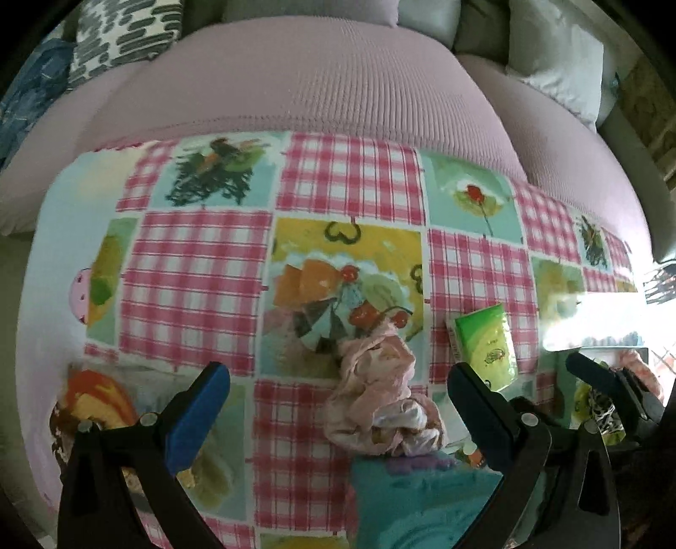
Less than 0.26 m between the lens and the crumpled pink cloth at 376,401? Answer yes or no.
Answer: yes
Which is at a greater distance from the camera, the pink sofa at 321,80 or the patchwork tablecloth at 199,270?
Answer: pink sofa
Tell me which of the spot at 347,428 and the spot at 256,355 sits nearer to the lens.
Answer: spot at 347,428
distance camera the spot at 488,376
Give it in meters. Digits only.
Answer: 0.150
